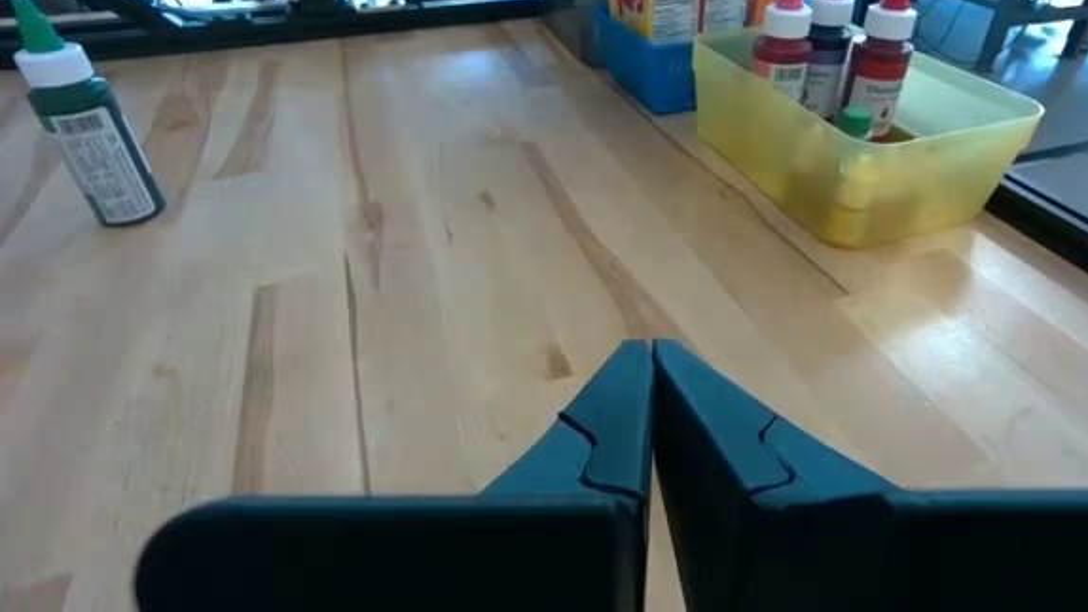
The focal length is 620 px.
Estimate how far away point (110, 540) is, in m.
0.202
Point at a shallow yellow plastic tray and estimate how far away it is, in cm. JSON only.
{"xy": [874, 194], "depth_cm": 31.0}
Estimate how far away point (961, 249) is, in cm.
33.6
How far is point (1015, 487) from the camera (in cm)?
21.9
